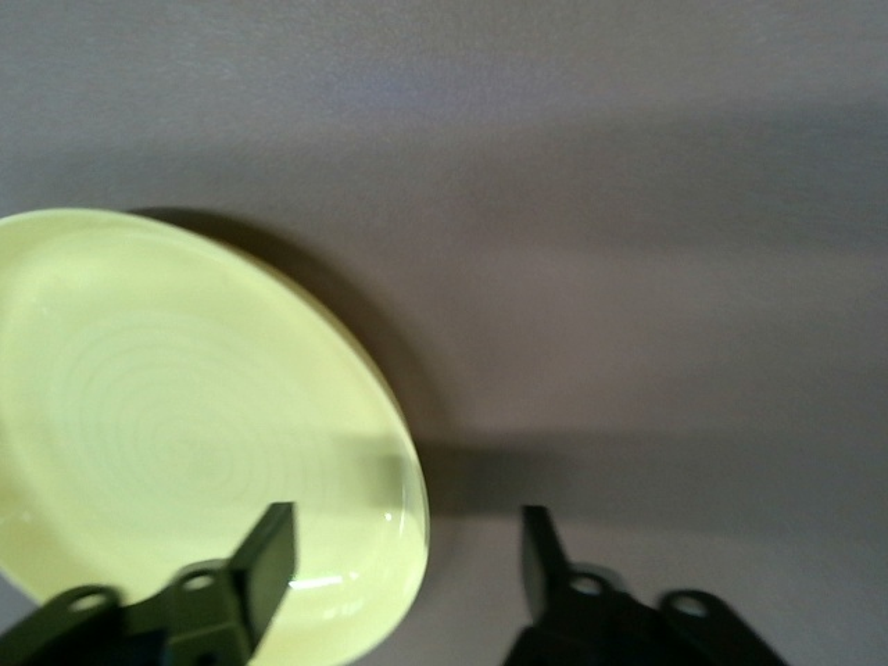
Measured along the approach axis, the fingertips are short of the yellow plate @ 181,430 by 2.8 cm.
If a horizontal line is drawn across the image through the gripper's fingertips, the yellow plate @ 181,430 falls above it.
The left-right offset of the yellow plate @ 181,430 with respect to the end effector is 8.3 cm left.
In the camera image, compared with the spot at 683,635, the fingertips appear higher.
